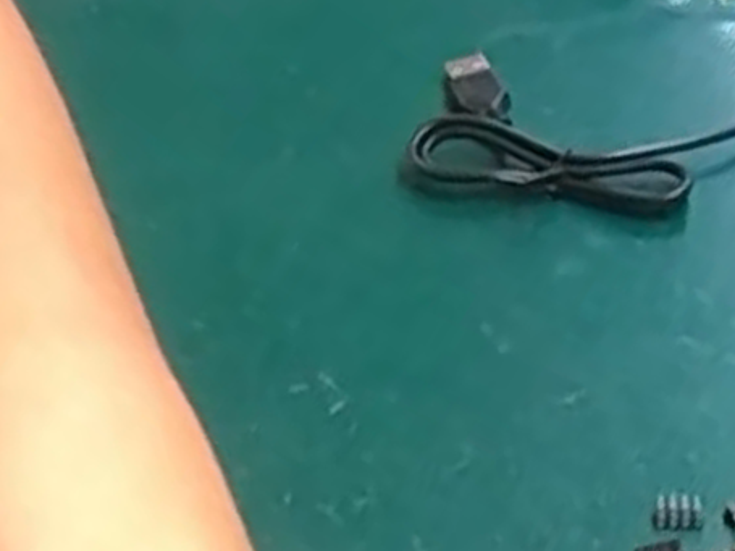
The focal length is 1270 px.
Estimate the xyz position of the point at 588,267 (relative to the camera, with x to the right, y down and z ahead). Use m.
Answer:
(0.057, -0.002, 0.322)

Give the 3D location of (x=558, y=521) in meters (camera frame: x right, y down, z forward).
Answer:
(0.040, 0.052, 0.266)

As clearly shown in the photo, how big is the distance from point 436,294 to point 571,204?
1.83 inches

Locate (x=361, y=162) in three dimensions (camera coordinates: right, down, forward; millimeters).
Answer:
(-2, -33, 366)

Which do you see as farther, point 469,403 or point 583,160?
point 583,160

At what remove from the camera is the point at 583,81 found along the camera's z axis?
1.236ft

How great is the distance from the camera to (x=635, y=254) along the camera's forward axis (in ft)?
1.071

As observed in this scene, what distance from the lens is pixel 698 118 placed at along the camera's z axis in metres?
0.349

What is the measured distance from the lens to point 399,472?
0.281 metres

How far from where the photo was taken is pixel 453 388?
29.7 centimetres

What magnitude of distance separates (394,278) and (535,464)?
0.239ft

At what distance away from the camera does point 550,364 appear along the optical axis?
29.8 cm

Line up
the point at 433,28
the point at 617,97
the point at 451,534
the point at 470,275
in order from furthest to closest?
the point at 433,28 → the point at 617,97 → the point at 470,275 → the point at 451,534

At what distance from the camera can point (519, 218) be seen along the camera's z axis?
339mm

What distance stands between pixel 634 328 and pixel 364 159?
10.2cm

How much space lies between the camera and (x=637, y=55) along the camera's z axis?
1.270ft

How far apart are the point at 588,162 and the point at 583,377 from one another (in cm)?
7.1

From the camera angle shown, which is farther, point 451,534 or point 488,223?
point 488,223

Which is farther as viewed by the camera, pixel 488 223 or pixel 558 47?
pixel 558 47

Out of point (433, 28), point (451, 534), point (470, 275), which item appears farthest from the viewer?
point (433, 28)

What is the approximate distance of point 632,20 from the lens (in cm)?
40.7

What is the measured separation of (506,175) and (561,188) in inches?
0.62

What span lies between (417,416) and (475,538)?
1.44 inches
